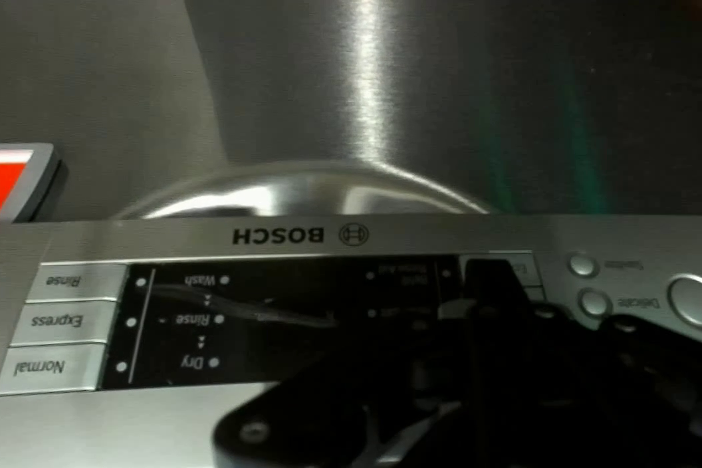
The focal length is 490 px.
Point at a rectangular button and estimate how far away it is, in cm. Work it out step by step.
Location: (46, 367)
Edges: (48, 345), (51, 391)
Apparent span = √((51 − 48)² + (391 − 345)²) = 46 px
True span ≈ 1.5 cm
Distance = focal length × true span / apparent span = 490 × 1.5 / 46 = 16.0 cm
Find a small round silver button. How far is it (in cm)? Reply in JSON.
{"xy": [596, 304], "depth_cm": 18.0}
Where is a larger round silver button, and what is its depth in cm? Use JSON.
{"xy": [697, 303], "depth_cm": 18.5}
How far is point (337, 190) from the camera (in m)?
0.229
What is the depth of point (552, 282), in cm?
18.3
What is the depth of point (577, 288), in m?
0.183
